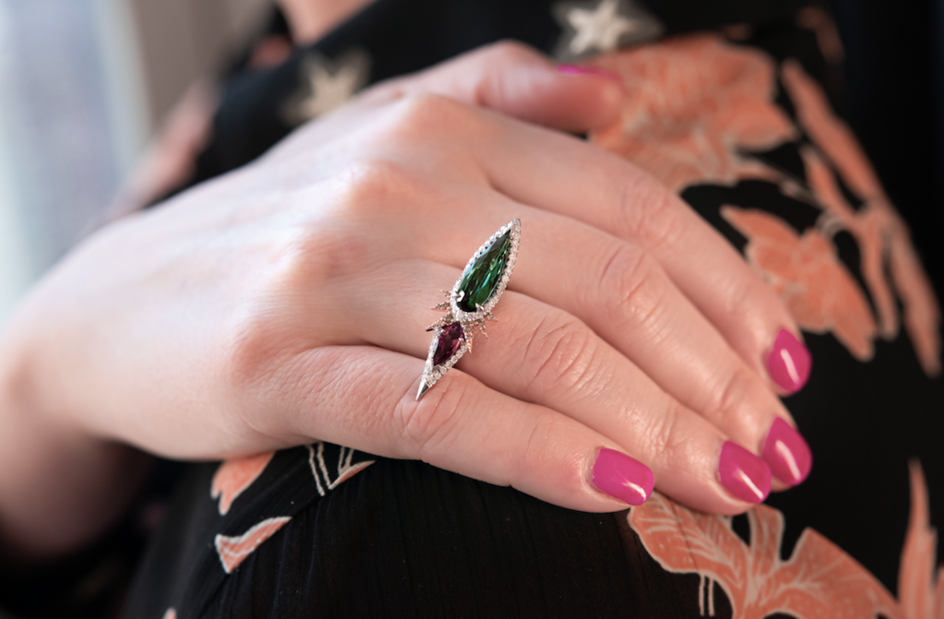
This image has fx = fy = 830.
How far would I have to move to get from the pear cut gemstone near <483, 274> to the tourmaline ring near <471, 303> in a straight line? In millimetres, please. 6 mm
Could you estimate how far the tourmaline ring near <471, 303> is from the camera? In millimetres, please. 161 mm
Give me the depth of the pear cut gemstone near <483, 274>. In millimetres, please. 162 mm
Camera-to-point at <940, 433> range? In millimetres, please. 207 mm
